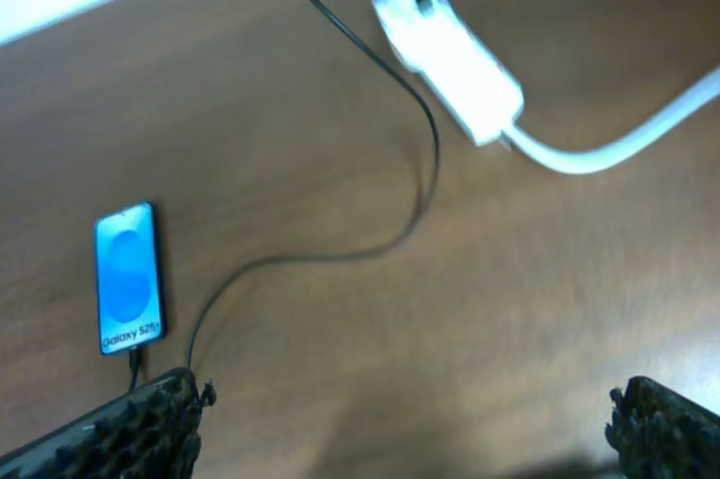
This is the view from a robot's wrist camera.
Q: Test item: indicate whether the charger at pixel (x=440, y=51) is located left or right of the gripper. Reply in plain English.
A: From the hand's current position, the charger at pixel (x=440, y=51) is to the right.
Q: Looking at the wrist camera feed, what's the up/down separation between the charger at pixel (x=440, y=51) and the gripper's pointing line? Use millimetres. Roughly is fine. Reply in plain English.
A: Looking through the wrist camera, the vertical separation between the gripper's forward line and the charger at pixel (x=440, y=51) is 53 mm up.
Q: what depth is the charger at pixel (x=440, y=51) at
Use millimetres. Roughly is fine. Reply in plain English.
A: The distance from the camera to the charger at pixel (x=440, y=51) is 458 mm.
